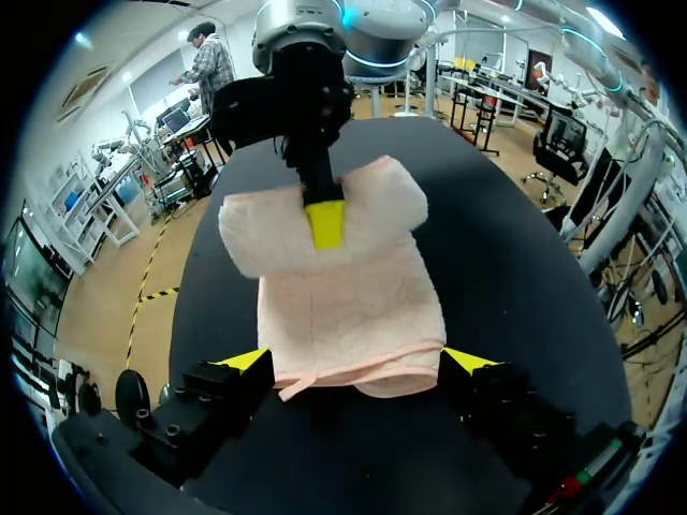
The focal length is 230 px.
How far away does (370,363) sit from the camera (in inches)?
7.43

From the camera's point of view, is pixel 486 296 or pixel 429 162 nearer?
pixel 486 296

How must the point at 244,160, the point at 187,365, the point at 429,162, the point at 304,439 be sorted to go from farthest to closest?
1. the point at 244,160
2. the point at 429,162
3. the point at 187,365
4. the point at 304,439

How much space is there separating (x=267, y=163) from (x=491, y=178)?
0.515 m

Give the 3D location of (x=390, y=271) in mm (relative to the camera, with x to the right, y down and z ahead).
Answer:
(42, 8, 249)

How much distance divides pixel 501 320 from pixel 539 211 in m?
0.279

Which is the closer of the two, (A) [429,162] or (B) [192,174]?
(A) [429,162]

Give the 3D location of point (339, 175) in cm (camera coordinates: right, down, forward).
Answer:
(-2.4, -17.5, 42.0)

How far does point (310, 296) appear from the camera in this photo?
0.241 meters

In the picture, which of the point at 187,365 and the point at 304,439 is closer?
the point at 304,439

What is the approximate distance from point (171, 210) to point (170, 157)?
63.8 centimetres

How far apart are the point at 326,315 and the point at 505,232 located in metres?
0.301

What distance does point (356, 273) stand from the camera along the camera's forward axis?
25.2cm

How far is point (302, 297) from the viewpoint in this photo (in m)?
0.241

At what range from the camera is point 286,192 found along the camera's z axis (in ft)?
0.645

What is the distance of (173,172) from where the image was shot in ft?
5.390

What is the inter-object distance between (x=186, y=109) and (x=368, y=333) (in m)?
4.169

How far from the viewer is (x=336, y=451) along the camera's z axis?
0.164 m

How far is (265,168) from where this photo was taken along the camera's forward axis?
0.476 metres

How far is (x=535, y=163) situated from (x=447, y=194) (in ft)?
8.666

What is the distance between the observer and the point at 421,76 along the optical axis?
2539mm

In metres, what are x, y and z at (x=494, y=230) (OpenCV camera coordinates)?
(0.226, -0.056, 0.309)

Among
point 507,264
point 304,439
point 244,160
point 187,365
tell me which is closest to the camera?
point 304,439
